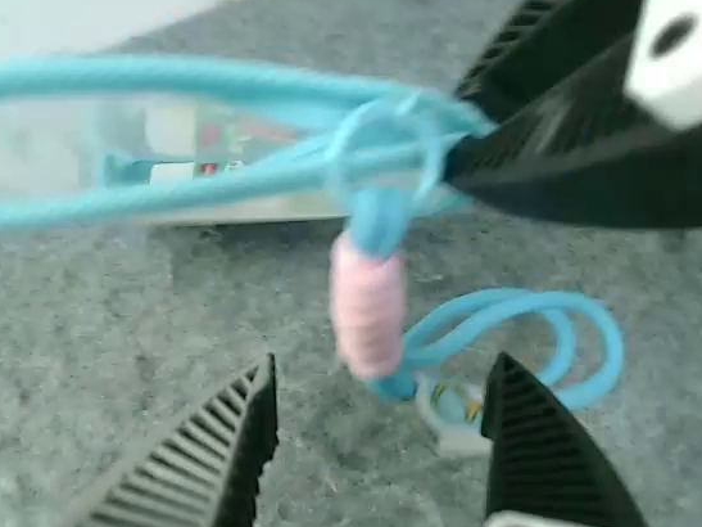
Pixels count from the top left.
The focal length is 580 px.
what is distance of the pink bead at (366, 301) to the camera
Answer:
Depth: 5.2in.
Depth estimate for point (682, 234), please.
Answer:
9.7in.
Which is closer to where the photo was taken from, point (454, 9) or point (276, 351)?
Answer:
The nearer one is point (276, 351).
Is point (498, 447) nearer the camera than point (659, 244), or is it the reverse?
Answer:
Point (498, 447), by the look of it.
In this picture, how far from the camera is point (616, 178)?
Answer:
Roughly 3.2in.
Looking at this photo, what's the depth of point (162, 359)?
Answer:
Close to 9.4in.
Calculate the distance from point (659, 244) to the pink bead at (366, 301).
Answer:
roughly 6.6in
